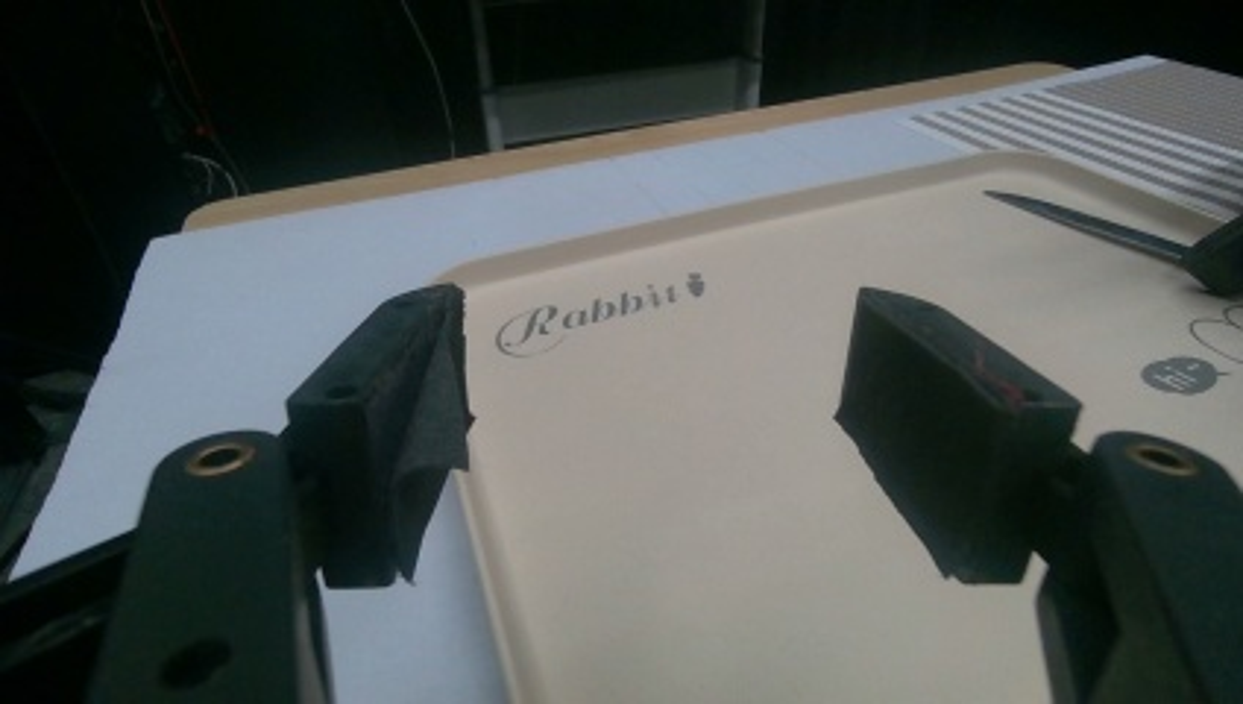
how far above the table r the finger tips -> The fingertips are 4 in off the table.
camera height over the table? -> The camera is 7 in above the table.
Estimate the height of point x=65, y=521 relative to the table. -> Relative to the table, the height of point x=65, y=521 is 0 in.
